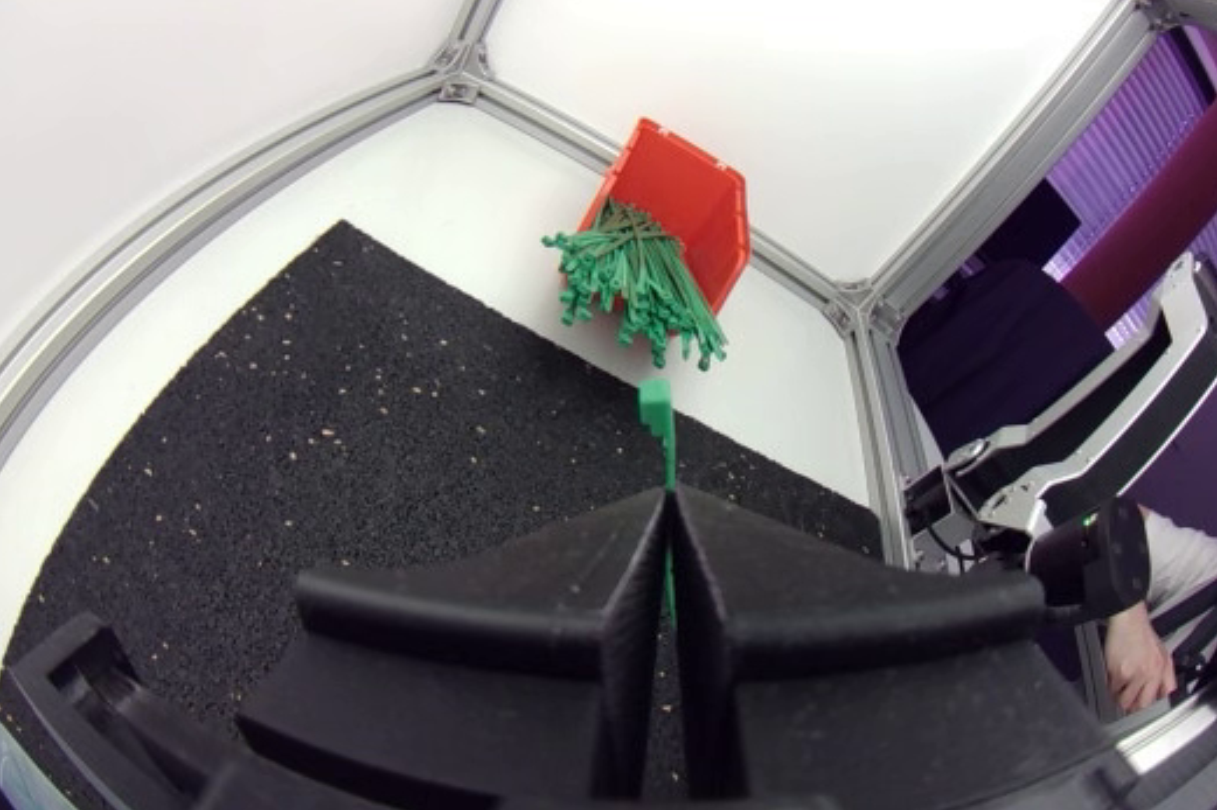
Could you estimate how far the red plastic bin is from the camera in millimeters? 609 mm
